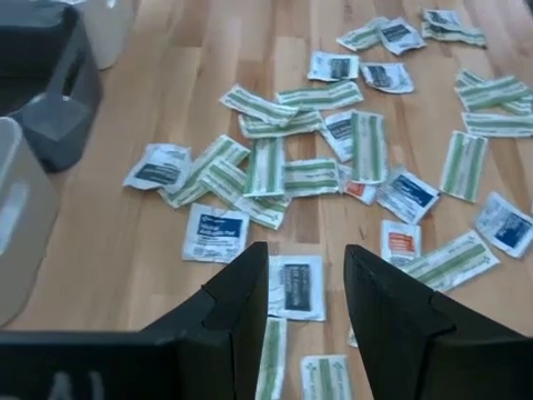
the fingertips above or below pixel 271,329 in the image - above
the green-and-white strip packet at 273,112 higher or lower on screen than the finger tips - higher
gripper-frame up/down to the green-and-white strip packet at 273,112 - 1.6 cm up
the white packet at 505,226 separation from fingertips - 28.3 cm
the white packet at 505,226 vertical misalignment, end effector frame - 7.3 cm down
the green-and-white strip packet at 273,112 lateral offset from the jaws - 1.8 cm to the left
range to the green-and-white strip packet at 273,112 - 36.9 cm
